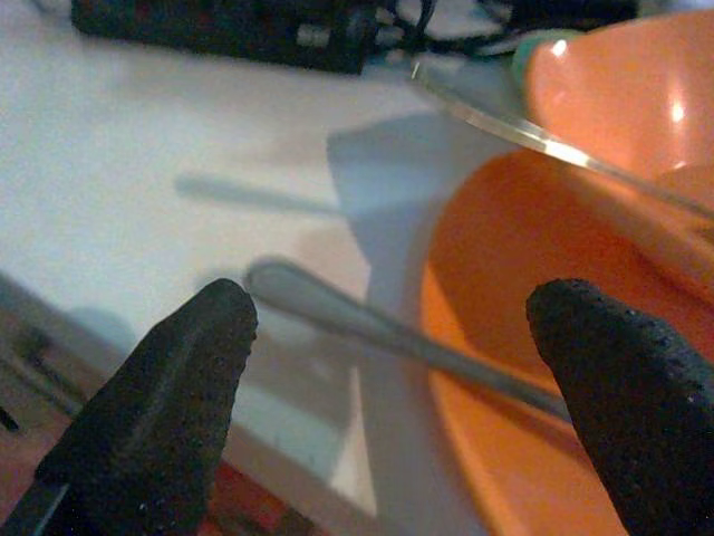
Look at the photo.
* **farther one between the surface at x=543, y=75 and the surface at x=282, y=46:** the surface at x=282, y=46
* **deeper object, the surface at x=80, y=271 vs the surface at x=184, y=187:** the surface at x=184, y=187
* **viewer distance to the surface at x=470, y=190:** 185mm
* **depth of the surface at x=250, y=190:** 224mm
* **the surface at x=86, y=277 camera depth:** 180mm
